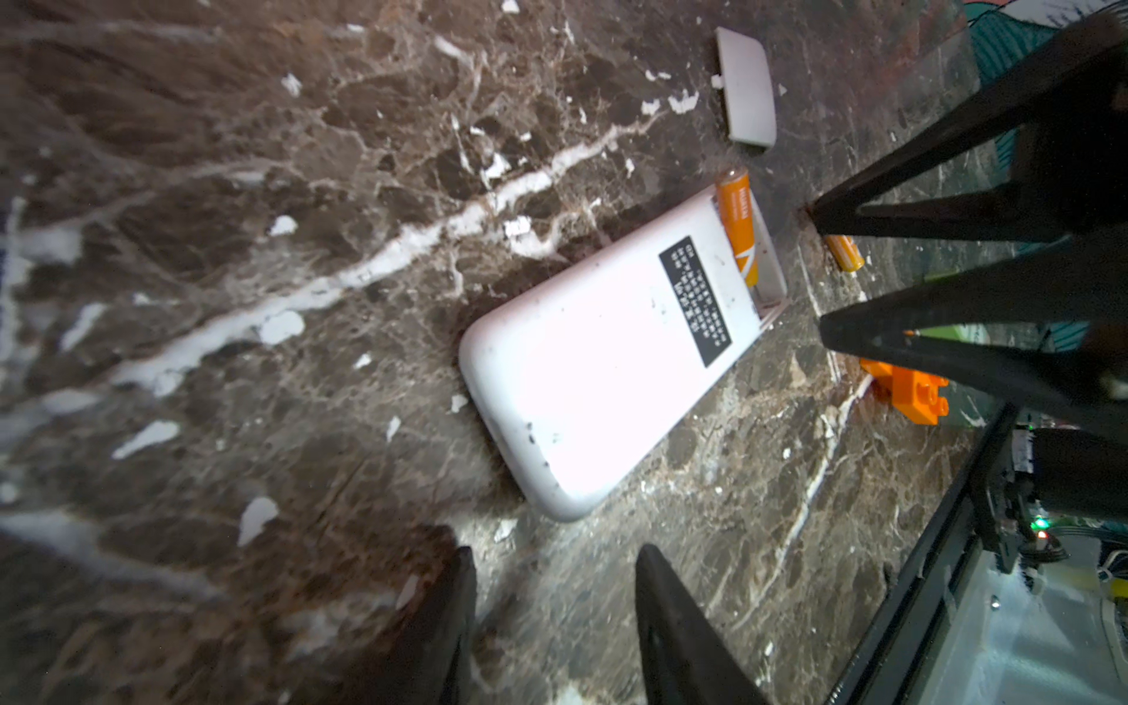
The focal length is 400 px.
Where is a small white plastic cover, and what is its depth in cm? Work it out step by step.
Pixel: (749, 96)
Edge pixels: (741, 35), (755, 144)
Span in the image = √((755 − 741)² + (144 − 35)²) = 110 px
Real span ≈ 4.9 cm
Depth = focal length × real span / span in the image = 400 × 4.9 / 110 = 17.8 cm
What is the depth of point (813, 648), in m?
0.171
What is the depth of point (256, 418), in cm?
8.0
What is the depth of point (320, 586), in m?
0.083
